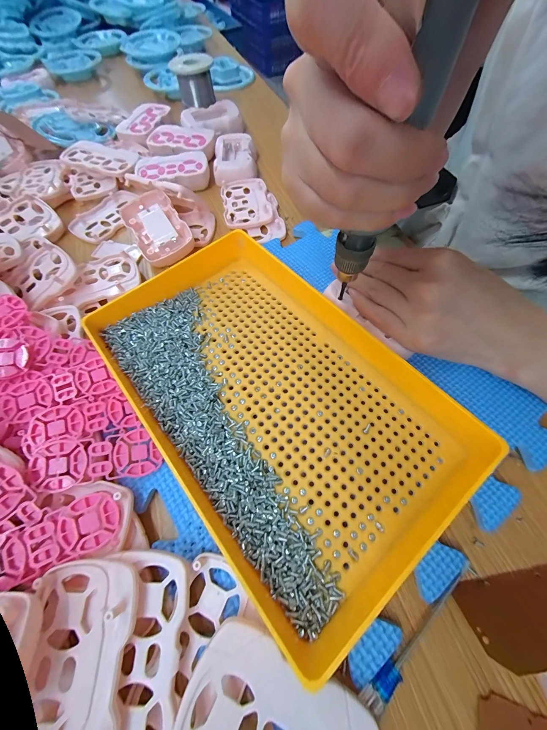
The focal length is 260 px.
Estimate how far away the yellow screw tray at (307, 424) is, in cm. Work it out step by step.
Edge pixels: (88, 316), (409, 574)
True size ≈ 28.3 cm
Size in the image = √((409 − 88)² + (574 − 316)²) = 412 px
Depth = focal length × true size / size in the image = 260 × 28.3 / 412 = 17.9 cm
